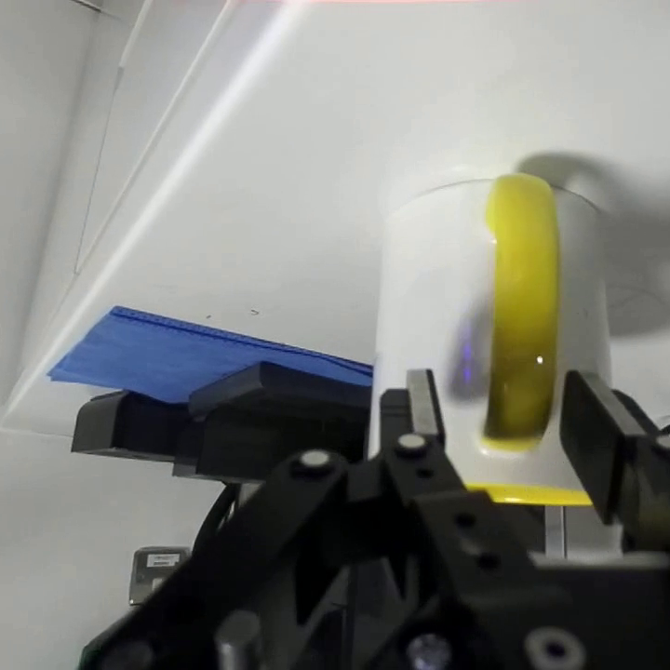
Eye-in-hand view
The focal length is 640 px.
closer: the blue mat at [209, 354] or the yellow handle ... yellow handle
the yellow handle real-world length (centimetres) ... 7.6
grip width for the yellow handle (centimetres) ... 1.7
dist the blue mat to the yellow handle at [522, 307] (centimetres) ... 31.4
